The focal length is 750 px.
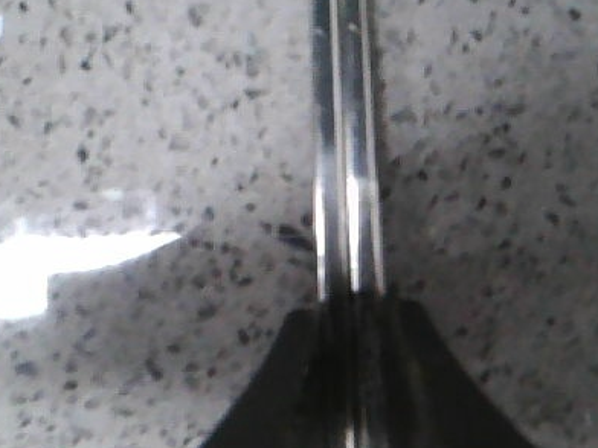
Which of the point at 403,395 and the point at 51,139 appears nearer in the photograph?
the point at 403,395

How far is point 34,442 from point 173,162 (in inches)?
2.12

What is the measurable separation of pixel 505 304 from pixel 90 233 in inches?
2.74

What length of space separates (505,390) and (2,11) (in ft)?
0.336

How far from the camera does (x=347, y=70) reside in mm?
118

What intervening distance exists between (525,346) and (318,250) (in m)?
0.039

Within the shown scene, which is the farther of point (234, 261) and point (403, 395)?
point (234, 261)

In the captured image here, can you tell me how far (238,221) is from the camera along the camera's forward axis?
0.408 feet

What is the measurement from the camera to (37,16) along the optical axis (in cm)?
11.8

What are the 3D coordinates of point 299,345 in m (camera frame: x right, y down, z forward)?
(0.000, 0.016, 0.102)

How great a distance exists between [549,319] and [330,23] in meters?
0.061

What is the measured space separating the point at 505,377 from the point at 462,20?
6.0 cm

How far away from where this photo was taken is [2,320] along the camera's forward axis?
130 mm

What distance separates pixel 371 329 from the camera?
105 millimetres

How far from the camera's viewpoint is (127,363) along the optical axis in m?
0.131

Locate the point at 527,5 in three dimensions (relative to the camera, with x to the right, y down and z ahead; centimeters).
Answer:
(3.6, -3.4, 11.5)

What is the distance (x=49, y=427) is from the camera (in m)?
0.134

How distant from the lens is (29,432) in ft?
0.440

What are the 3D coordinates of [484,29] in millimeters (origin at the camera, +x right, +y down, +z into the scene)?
(29, -31, 116)

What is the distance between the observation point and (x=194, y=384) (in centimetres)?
13.1

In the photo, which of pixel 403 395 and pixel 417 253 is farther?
pixel 417 253
